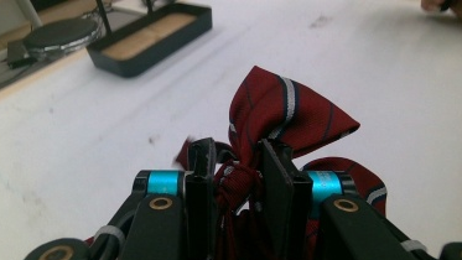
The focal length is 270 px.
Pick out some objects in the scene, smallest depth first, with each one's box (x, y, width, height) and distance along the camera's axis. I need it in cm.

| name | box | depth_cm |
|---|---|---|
| black tray | [87, 4, 125, 73] | 36.2 |
| round black stool | [24, 19, 78, 40] | 106.5 |

